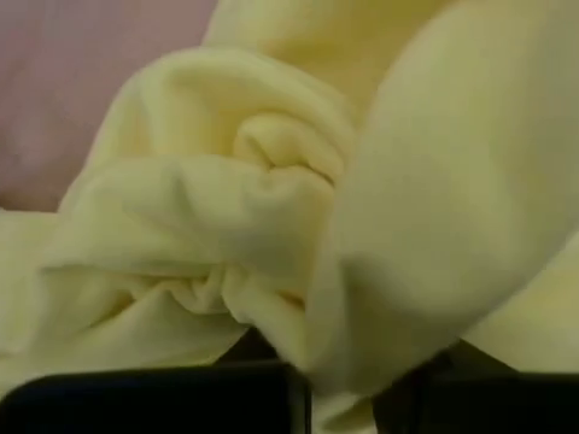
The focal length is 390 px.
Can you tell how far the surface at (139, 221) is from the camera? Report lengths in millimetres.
Maybe 91mm.
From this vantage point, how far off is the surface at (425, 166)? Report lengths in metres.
The depth is 0.07m.
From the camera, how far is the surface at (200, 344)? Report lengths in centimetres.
Depth: 10cm.
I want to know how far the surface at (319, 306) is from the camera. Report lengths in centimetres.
Looks like 8cm.
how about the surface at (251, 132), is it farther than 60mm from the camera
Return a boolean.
True
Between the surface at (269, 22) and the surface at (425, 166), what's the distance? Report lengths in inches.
That's roughly 2in.
